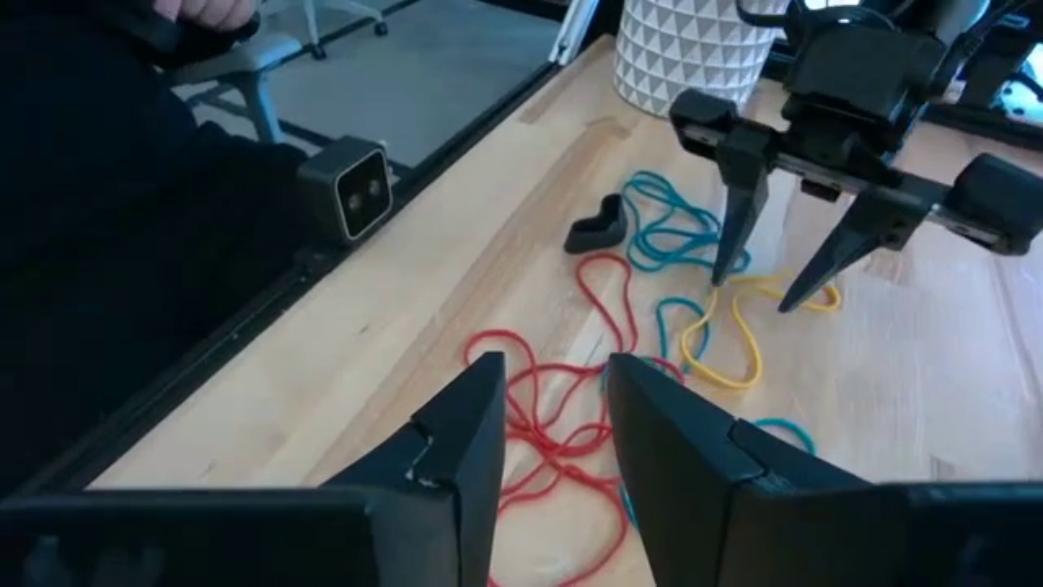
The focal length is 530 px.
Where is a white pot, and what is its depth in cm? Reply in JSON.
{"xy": [686, 43], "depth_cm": 41.7}
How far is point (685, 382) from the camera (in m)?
0.269
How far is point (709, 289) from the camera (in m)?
0.319
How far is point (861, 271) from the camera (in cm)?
34.3
